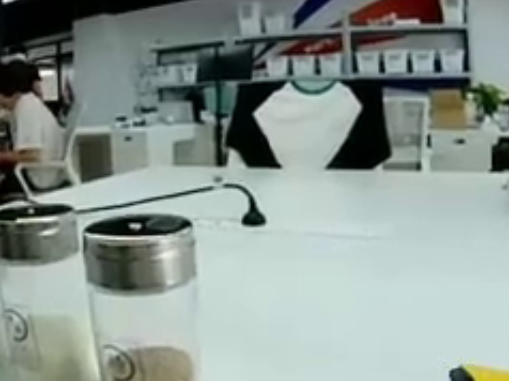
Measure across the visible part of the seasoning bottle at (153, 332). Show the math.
Actual size ≈ 4.7 cm
Edge pixels: (95, 335), (196, 330)
Size in pixels = √((196 − 95)² + (335 − 330)²) = 101 px
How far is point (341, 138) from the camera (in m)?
1.22
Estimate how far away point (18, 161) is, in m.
2.13
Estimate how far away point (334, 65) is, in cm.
498.8
